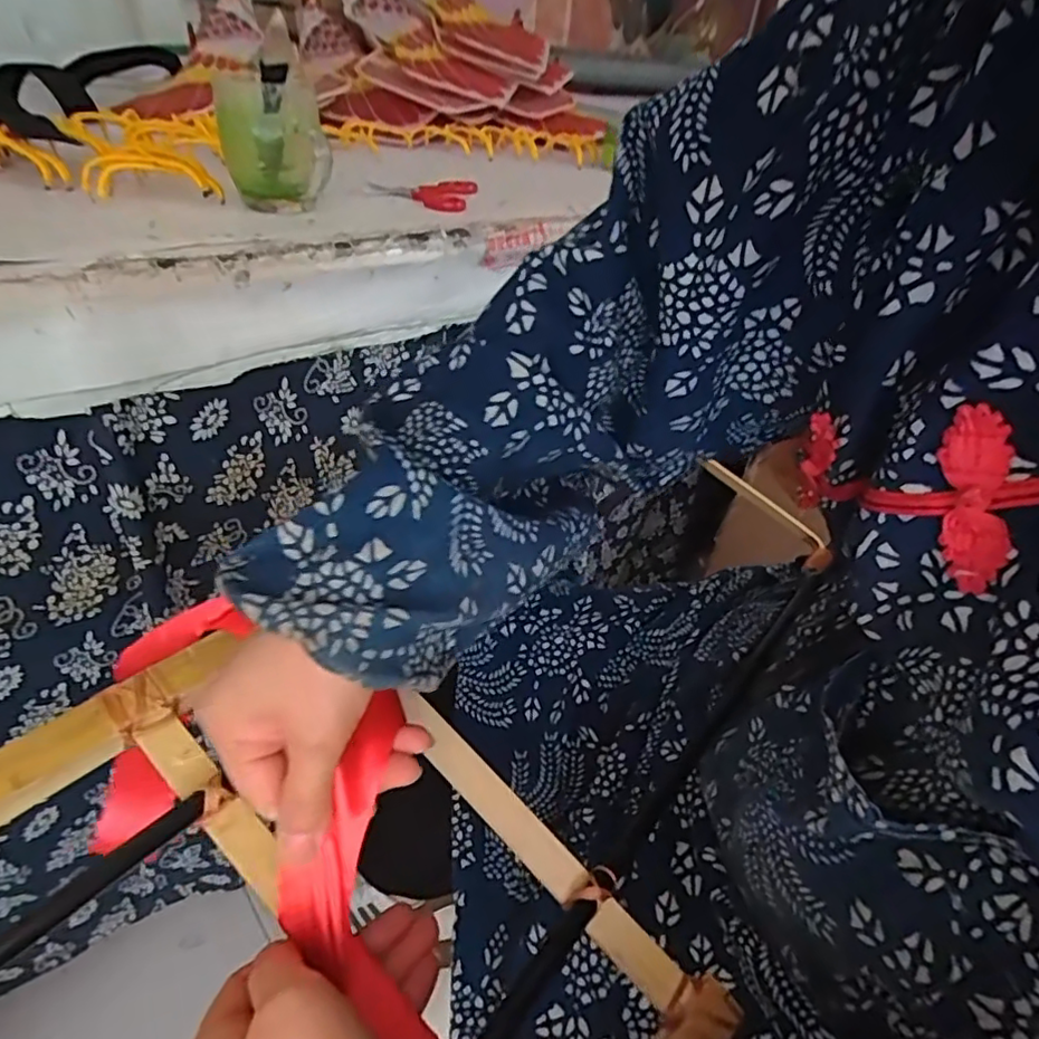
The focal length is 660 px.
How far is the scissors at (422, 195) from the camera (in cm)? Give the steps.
Edges: (368, 189), (478, 189)
Real size parallel to the image plane ≈ 10.6 cm
Size in pixels = 478 - 368 = 110 px
Distance from the camera = focal length × real size / size in pixels = 660 × 10.6 / 110 = 63.6 cm
